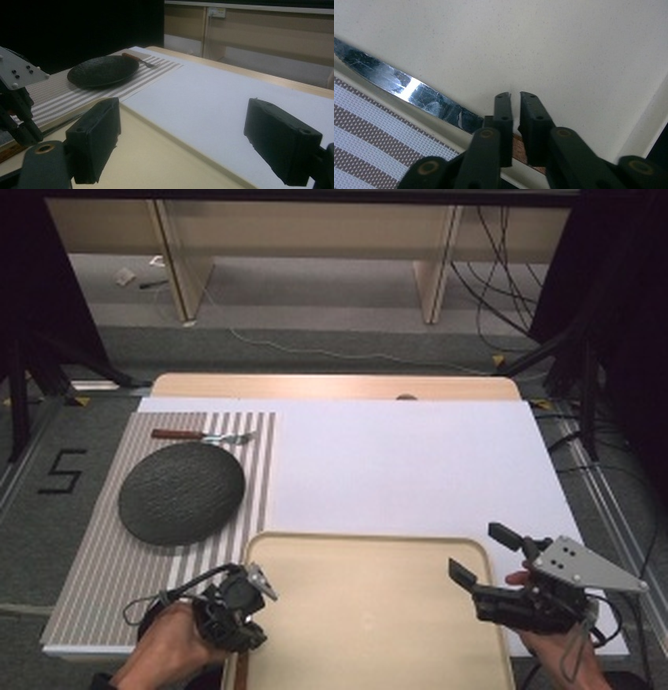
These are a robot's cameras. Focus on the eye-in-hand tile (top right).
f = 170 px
Looking at this photo, what's the depth of the spot at pixel column 349, row 139?
Close to 11.8 centimetres.
If you measured straight from the spot at pixel column 627, row 39 to the knife near column 409, row 92 with a ruler, what would you get?
About 17.9 centimetres.
The spot at pixel column 349, row 139 is how far from the spot at pixel column 532, row 53?
approx 14.5 centimetres
Judging from the image, how far is the spot at pixel column 616, row 79 from the spot at pixel column 468, row 99?
Close to 12.3 centimetres.
From this vantage point, how far off is the knife near column 409, row 92?
It's about 12.3 centimetres away.
6 centimetres: is the spot at pixel column 627, row 39 farther than that from the camera? Write 1 for yes and 0 for no.
1
Is the camera more than 20 centimetres away from the spot at pixel column 616, row 79? Write 1 for yes and 0 for no.
0
Depth to the spot at pixel column 532, row 53, please.
Looks like 13.4 centimetres.
